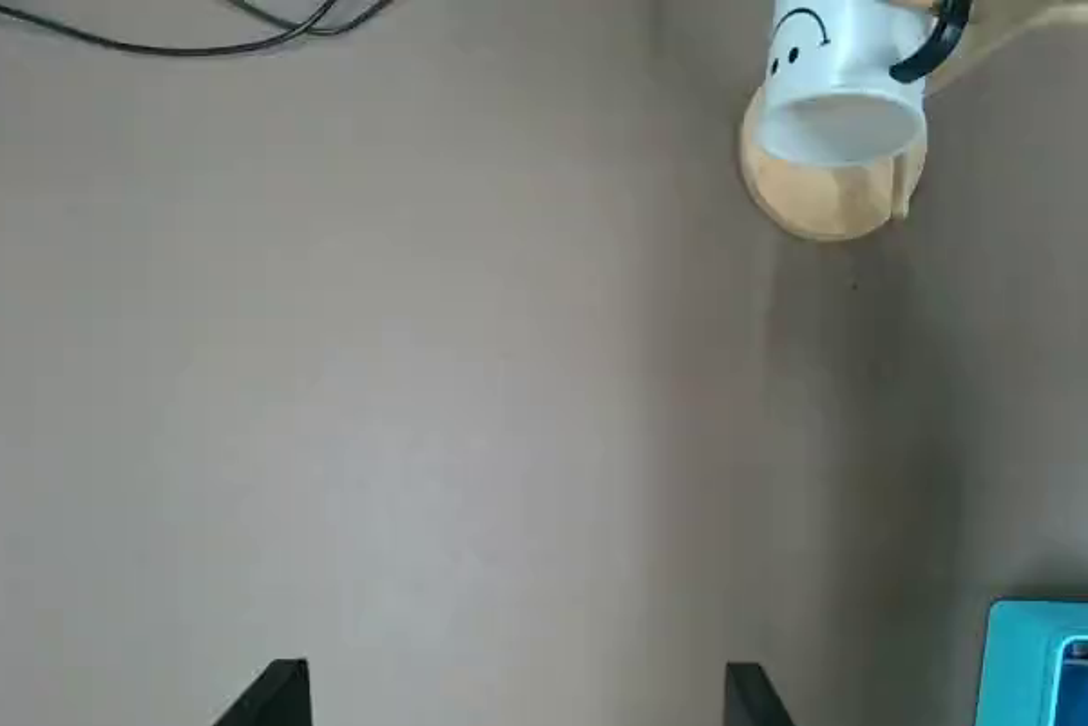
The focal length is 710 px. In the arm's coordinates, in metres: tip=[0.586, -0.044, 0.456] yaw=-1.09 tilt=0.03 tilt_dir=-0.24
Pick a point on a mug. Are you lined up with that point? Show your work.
Mug: at (851, 62)
Spot straight below the gripper: (548, 448)
Error right in the image ≈ 0.165 m
Error up in the image ≈ 0.228 m
Image right, in the arm's axes = (cos(yaw), sin(yaw)) = (cos(-1.09), sin(-1.09)) = (0.462, -0.887)
Image up, in the arm's axes = (-sin(yaw), cos(yaw)) = (0.887, 0.462)
Move = error right * image right + error up * image up = 0.165 * (0.462, -0.887) + 0.228 * (0.887, 0.462) = (0.278, -0.041) m
New position = tip + move = (0.586, -0.044) + (0.278, -0.041) = (0.864, -0.085) m
Distance to move = sqrt(0.278^2 + (-0.041)^2) = 0.281 m
Lined up (within 0.02 m)? 0.281 >= 0.02, so no
